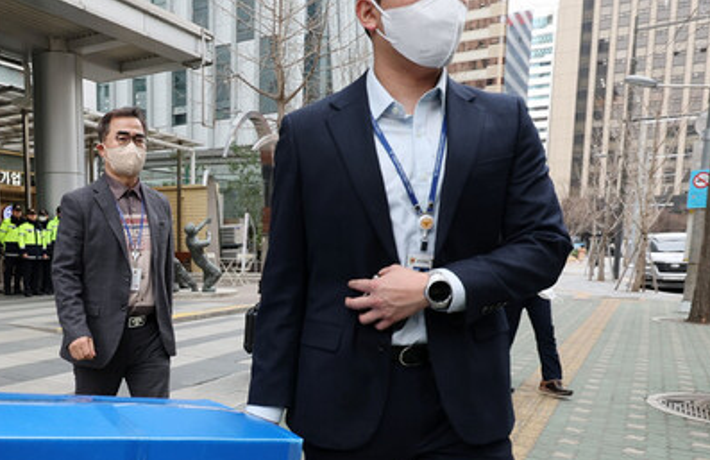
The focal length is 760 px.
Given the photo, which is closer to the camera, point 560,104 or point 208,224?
point 208,224

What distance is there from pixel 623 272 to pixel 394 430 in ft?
111

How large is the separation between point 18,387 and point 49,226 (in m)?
9.58

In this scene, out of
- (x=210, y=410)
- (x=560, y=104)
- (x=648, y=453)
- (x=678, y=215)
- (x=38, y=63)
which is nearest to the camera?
(x=210, y=410)

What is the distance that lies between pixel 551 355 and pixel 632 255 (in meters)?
26.3

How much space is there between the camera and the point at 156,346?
3667mm

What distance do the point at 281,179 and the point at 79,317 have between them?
72.3 inches

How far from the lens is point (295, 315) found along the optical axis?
2.02 metres

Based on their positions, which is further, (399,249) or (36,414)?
(399,249)

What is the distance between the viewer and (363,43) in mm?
18627

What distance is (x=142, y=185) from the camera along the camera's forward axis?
3874 millimetres

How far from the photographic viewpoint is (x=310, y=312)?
1.99 metres

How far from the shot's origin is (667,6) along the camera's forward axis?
54772 millimetres

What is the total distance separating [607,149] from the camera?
34335mm

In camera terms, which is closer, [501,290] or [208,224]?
[501,290]

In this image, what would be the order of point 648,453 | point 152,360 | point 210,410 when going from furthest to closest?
point 648,453 > point 152,360 > point 210,410

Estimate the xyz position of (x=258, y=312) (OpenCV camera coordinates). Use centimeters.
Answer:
(-27, 23, 214)

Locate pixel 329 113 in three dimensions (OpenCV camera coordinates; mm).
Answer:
(-80, -285, 2068)

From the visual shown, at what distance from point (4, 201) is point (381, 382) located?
2389 centimetres

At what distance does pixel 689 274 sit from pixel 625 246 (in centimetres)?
1587

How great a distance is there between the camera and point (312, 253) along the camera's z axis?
200 cm

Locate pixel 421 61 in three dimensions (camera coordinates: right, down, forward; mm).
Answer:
(139, -400, 2085)

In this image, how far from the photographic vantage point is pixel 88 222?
3556mm
